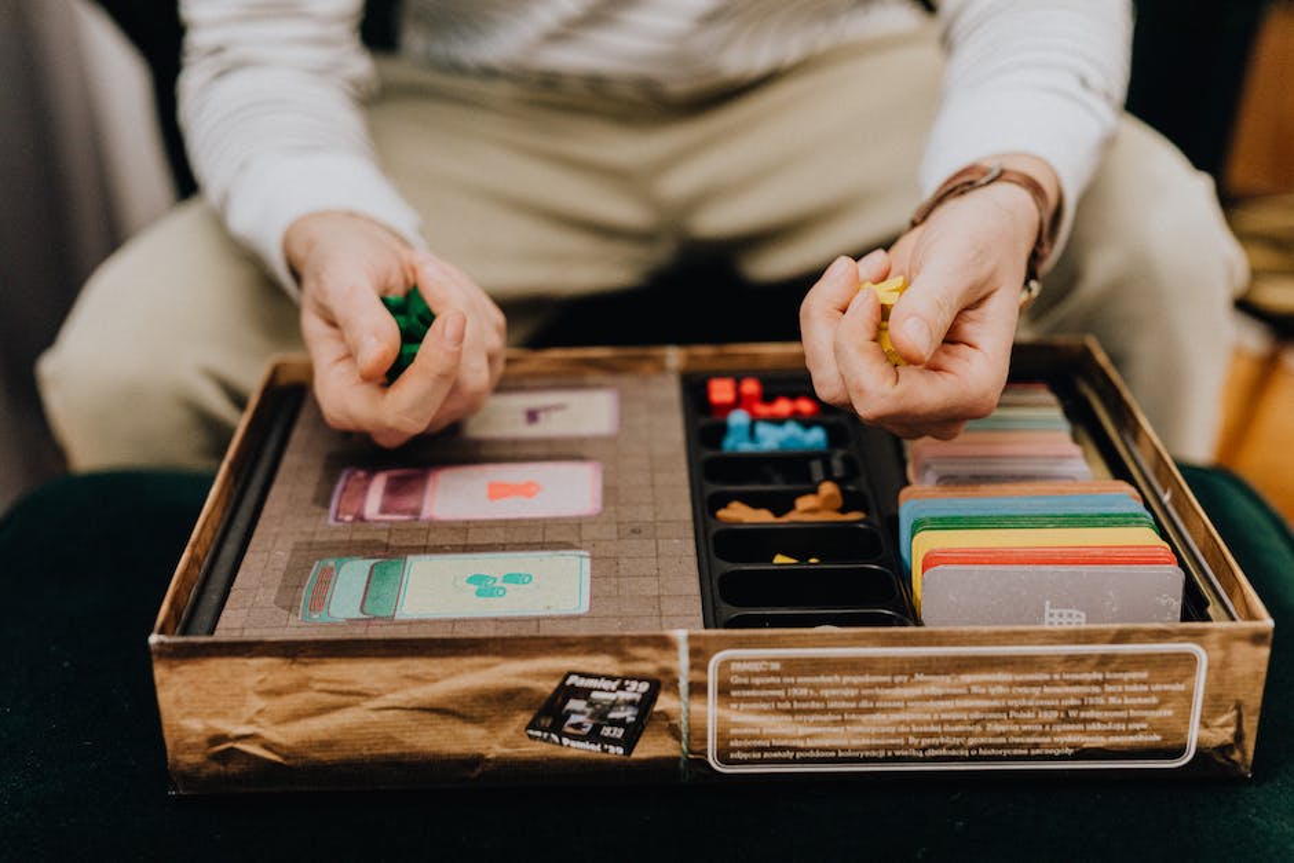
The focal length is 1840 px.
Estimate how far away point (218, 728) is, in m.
0.61
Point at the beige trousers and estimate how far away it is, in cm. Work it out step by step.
Position in the image: (632, 222)
Endpoints: (87, 288), (1210, 197)
Apparent size = √((1210 − 87)² + (288 − 197)²) = 1127 px
True size ≈ 56.9 cm
Depth = focal length × true size / apparent size = 1840 × 56.9 / 1127 = 92.9 cm
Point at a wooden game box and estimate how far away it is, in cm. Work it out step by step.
Position in the image: (661, 604)
Endpoints: (165, 596), (1264, 621)
Apparent size = √((1264 − 165)² + (621 − 596)²) = 1099 px
True size ≈ 37.0 cm
Depth = focal length × true size / apparent size = 1840 × 37.0 / 1099 = 61.9 cm
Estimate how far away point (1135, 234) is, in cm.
84.5
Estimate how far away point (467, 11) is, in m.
0.93
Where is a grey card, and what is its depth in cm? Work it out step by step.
Position in the image: (1051, 595)
Endpoints: (921, 598), (1180, 595)
Apparent size = √((1180 − 921)² + (598 − 595)²) = 259 px
True size ≈ 8.8 cm
Depth = focal length × true size / apparent size = 1840 × 8.8 / 259 = 62.5 cm
